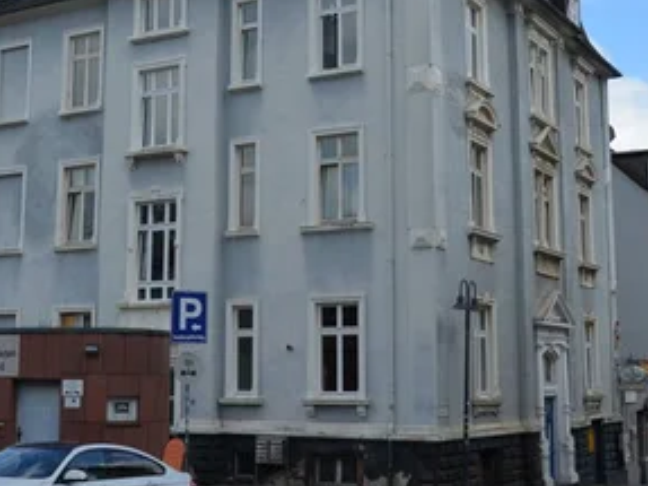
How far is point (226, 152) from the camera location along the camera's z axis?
3022cm

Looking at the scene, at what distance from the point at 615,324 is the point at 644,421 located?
243 inches

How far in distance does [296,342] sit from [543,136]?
33.0ft

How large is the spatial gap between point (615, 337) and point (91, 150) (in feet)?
59.3

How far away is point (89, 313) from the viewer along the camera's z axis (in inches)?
1255

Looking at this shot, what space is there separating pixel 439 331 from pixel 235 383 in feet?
17.4

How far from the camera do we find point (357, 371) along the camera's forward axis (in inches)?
1096

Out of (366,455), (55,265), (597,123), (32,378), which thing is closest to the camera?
(32,378)

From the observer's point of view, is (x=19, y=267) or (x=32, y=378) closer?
(x=32, y=378)

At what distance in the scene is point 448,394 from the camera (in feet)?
89.7

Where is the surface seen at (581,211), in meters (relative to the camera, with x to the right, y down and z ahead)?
(7.92, -0.99, 38.58)

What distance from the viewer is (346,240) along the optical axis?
28263mm

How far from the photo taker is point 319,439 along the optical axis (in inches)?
1095

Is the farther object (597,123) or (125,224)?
(597,123)

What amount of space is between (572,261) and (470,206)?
7533 mm

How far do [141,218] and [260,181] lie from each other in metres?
3.54

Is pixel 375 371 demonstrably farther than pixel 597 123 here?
No

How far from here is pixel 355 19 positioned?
95.0 ft

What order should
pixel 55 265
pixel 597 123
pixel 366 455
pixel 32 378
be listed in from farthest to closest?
pixel 597 123 → pixel 55 265 → pixel 366 455 → pixel 32 378

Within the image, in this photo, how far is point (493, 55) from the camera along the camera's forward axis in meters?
32.1

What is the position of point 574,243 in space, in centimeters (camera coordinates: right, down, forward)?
(733, -2, 3671)

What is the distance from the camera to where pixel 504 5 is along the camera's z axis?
33.3 meters

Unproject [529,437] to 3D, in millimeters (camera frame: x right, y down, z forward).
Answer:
(5122, 4828, 31577)
